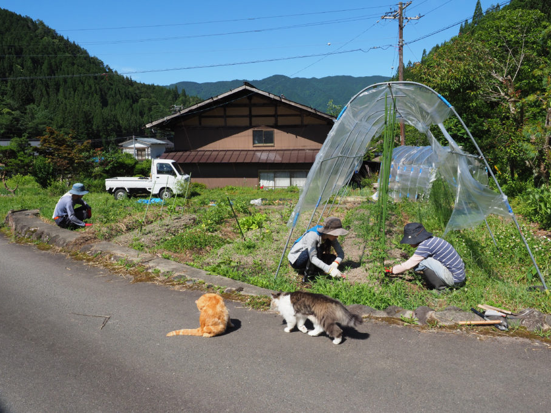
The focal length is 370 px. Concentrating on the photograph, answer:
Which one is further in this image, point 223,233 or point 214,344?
point 223,233

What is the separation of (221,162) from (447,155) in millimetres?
17117

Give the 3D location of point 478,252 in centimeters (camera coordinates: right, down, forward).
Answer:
(336, 76, 611)

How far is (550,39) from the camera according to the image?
799 cm

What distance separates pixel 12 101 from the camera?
2371 inches

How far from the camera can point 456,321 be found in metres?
4.17

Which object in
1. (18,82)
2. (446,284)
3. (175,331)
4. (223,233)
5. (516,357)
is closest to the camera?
(516,357)

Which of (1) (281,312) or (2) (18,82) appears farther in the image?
(2) (18,82)

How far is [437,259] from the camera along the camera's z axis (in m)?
4.99

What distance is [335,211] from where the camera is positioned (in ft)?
34.1

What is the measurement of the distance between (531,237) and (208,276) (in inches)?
226

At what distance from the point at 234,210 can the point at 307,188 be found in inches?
199

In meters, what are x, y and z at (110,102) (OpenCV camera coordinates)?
(-33.66, -21.23, 75.52)

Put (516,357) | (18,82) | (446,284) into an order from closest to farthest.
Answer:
(516,357) < (446,284) < (18,82)

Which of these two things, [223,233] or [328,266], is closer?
[328,266]

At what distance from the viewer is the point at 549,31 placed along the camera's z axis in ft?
21.0

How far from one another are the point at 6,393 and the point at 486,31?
28255mm

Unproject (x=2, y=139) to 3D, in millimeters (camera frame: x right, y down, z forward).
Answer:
(-34858, -8510, 47370)

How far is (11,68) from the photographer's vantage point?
7232cm

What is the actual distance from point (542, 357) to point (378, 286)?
2.00 meters

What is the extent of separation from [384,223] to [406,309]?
1.77m

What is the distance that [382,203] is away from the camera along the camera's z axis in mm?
6417

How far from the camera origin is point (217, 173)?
892 inches
